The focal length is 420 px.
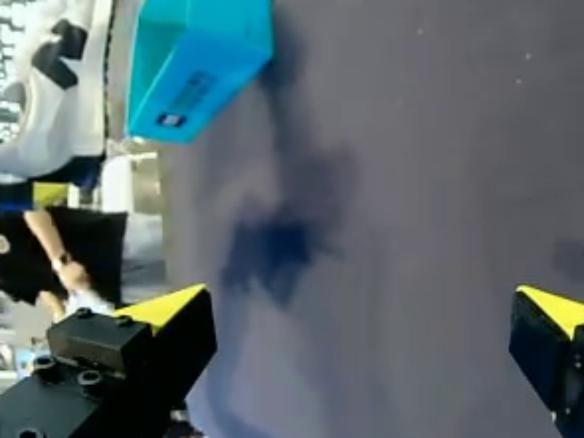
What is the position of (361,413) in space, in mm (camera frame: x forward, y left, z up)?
(433, -68, -223)

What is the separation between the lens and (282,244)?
1.805 ft

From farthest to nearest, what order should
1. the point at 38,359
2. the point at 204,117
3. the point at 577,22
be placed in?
the point at 204,117, the point at 577,22, the point at 38,359

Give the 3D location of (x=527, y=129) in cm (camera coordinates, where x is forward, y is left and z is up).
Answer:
(26.8, -17.4, 6.2)

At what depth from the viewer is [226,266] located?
2.298 ft

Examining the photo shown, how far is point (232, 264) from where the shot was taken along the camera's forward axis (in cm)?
68.1

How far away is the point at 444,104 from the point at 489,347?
8.35 inches

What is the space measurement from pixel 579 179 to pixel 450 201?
11.5 cm

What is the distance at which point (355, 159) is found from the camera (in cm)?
43.1

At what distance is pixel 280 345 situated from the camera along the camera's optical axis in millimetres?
565

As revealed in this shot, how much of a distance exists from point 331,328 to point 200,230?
15.92 inches

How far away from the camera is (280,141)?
55.5cm

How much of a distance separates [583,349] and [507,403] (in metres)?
0.271

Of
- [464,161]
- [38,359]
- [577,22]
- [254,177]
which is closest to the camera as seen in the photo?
[38,359]

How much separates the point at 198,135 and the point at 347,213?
0.470 m

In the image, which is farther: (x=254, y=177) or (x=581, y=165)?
(x=254, y=177)

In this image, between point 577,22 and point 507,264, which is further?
point 507,264

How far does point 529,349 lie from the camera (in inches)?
3.86

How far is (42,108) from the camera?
33.3 centimetres

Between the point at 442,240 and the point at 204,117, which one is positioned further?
the point at 204,117

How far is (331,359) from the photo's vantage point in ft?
1.548

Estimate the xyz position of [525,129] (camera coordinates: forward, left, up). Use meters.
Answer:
(0.270, -0.173, 0.062)

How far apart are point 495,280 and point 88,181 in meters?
0.371
